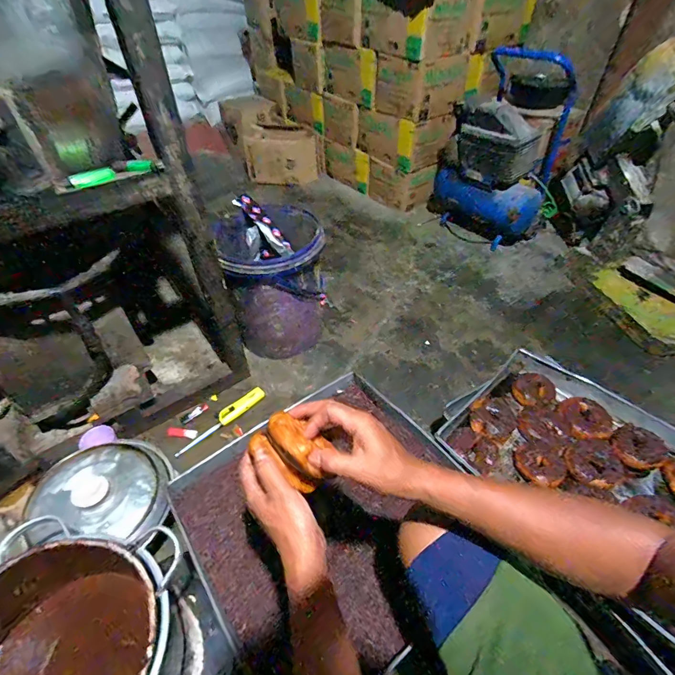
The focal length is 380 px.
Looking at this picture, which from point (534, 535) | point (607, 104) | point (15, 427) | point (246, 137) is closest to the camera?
point (534, 535)

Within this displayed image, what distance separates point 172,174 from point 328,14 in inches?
63.65

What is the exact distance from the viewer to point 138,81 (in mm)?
602

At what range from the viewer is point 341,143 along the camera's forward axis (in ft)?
6.93

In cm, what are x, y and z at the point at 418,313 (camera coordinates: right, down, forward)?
(29.5, -8.7, 136.8)

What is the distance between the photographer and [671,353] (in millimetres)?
1214

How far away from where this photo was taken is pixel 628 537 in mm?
358

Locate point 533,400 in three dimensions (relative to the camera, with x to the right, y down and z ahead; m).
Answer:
(0.455, 0.146, 0.877)

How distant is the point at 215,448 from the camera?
3.210ft

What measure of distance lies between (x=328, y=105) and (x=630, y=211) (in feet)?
5.05

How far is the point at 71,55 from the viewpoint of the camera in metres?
0.63

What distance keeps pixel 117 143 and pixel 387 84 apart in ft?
4.58

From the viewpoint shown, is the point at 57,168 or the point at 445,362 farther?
the point at 445,362

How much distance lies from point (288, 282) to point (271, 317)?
0.16 meters

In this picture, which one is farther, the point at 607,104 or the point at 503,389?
the point at 607,104

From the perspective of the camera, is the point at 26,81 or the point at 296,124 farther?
the point at 296,124

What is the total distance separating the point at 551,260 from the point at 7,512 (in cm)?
191.1

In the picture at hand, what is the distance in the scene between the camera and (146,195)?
712 mm

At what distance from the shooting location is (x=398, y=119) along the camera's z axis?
1757mm

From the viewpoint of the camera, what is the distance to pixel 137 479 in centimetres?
75.1

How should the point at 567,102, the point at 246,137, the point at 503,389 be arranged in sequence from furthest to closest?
the point at 246,137
the point at 567,102
the point at 503,389

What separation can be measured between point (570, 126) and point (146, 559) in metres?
1.87

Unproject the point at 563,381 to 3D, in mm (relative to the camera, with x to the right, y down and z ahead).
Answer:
(528, 103, 880)
